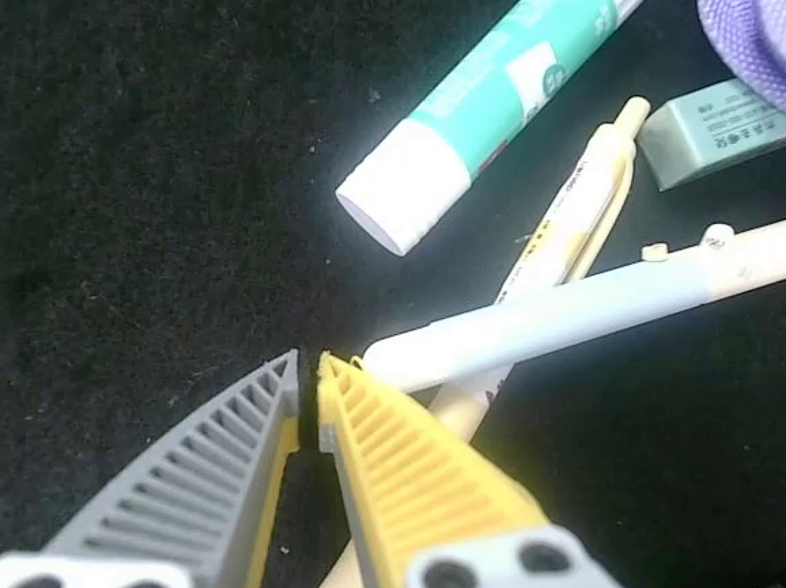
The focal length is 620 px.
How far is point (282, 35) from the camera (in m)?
0.144
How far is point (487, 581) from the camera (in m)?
0.071
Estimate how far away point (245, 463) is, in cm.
9.8
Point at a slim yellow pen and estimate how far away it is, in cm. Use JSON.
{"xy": [579, 198], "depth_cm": 13.4}
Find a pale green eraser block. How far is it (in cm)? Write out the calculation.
Location: (721, 131)
Endpoints: (703, 89), (732, 165)
Apparent size = √((732 - 703)² + (165 - 89)²) = 81 px
True size ≈ 1.7 cm
Distance = focal length × true size / apparent size = 620 × 1.7 / 81 = 13.0 cm
